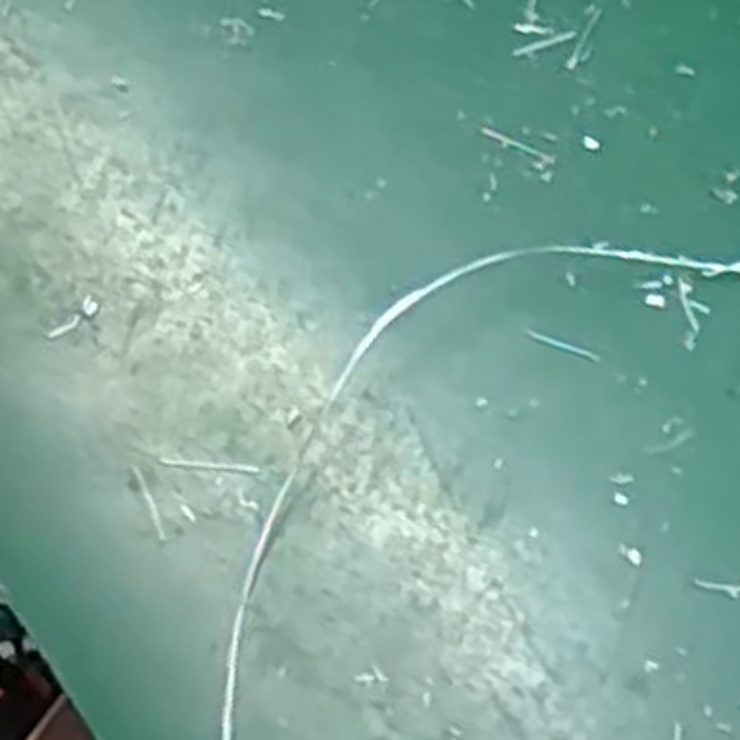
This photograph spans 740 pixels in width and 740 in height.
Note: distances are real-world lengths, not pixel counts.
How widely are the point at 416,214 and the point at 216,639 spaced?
0.101m

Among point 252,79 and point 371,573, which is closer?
point 371,573

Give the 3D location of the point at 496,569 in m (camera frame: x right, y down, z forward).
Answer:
(0.025, 0.039, 0.264)

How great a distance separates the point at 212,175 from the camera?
0.309 metres

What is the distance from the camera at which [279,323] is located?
0.954 feet

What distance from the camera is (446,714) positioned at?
0.831ft

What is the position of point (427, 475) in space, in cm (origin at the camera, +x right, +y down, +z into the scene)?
(1.2, 2.1, 27.3)

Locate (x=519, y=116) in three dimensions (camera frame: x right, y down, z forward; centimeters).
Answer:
(3.5, -5.9, 30.5)

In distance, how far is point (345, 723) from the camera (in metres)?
0.254

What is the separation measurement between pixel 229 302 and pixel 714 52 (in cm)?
12.7

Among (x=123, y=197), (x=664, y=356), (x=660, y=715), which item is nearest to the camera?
(x=660, y=715)

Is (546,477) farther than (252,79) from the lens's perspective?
No

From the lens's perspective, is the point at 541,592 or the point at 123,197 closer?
the point at 541,592

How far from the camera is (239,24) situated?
1.059ft

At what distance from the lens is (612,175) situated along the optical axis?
11.67 inches

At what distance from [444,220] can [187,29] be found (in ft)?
0.280

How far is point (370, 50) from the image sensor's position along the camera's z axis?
31.5cm

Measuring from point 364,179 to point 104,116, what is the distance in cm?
6.6

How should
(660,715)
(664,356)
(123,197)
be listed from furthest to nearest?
1. (123,197)
2. (664,356)
3. (660,715)

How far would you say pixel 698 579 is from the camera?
0.258 metres

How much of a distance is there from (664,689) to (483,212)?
10.9cm

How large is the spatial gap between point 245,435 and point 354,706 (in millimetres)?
60

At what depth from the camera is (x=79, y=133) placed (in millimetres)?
314
